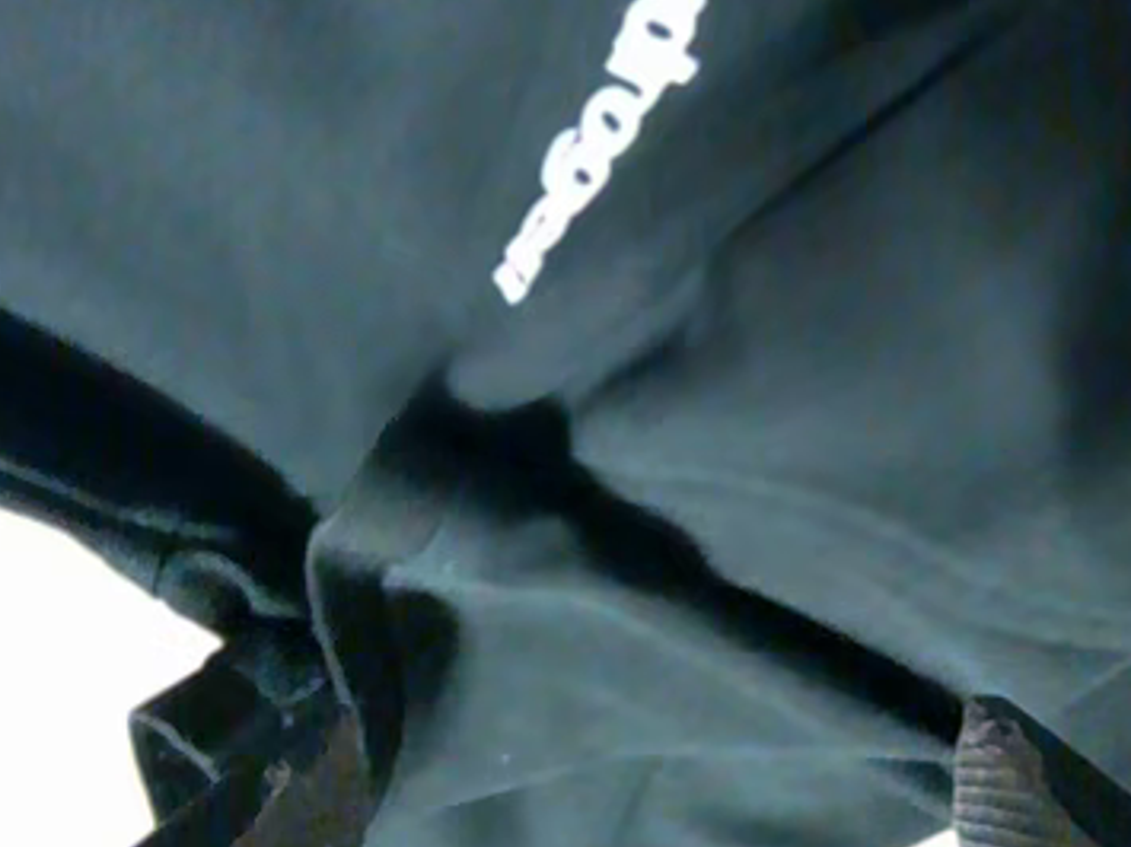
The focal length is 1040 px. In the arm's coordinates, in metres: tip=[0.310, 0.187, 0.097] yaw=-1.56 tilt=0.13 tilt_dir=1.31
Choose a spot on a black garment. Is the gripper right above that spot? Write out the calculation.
Black garment: pixel (772, 460)
Going straight down, the gripper lands at: (714, 447)
Offset right in the picture ≈ 0.010 m
Offset up in the picture ≈ -0.002 m
Picture right, in the arm's axes = (cos(yaw), sin(yaw)) = (cos(-1.56), sin(-1.56)) = (0.011, -1.000)
Picture up, in the arm's axes = (-sin(yaw), cos(yaw)) = (1.000, 0.011)
Move = offset right × picture right + offset up × picture up = 0.010 × (0.011, -1.000) + (-0.002) × (1.000, 0.011) = (-0.002, -0.010) m
Target = tip + move = (0.310, 0.187) + (-0.002, -0.010) = (0.308, 0.177) m
Distance to move = √((-0.002)² + (-0.010)²) = 0.010 m
Lined up (within 0.02 m)? 0.010 < 0.02, so yes
